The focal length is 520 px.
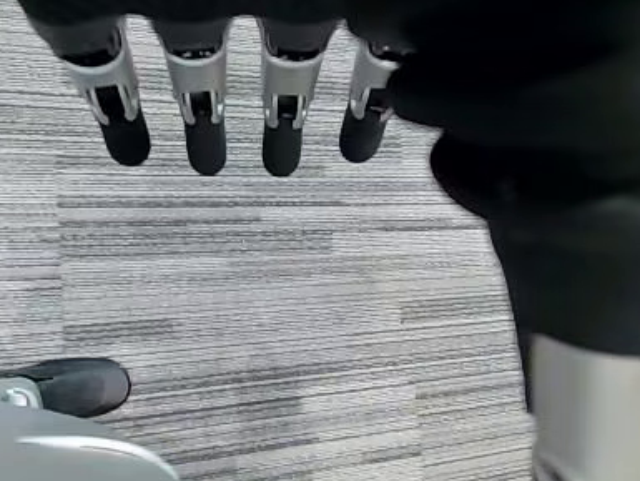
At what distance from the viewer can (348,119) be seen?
0.173m

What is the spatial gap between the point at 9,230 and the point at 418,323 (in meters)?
0.539

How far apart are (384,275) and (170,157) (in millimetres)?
329

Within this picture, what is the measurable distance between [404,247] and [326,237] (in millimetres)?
120

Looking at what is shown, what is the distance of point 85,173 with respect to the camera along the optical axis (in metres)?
0.610

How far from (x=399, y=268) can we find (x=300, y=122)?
60.0 centimetres

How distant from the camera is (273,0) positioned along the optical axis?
7.6 cm

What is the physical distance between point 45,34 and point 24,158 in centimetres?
57.1

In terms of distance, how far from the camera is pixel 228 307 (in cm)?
64.7

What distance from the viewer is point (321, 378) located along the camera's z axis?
0.681 meters

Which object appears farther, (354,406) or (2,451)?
(354,406)

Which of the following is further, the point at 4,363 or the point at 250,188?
the point at 250,188

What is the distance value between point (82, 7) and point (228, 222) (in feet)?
1.930

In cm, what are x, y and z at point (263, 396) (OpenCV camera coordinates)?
(-7.2, 20.1, 64.8)

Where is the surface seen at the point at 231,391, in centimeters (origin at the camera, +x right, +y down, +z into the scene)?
(-11.1, 19.1, 63.4)

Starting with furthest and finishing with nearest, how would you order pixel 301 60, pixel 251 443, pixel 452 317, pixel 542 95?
pixel 452 317, pixel 251 443, pixel 301 60, pixel 542 95

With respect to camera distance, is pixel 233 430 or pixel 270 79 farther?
pixel 233 430

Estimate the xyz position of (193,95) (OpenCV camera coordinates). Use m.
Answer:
(-0.040, -0.045, 0.167)

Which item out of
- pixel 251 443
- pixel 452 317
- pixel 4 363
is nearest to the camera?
pixel 4 363

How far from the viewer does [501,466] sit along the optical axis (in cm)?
76.9

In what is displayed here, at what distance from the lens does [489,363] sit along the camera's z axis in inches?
30.86

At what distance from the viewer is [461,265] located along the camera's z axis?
784 millimetres

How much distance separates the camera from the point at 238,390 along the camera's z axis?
0.638 m
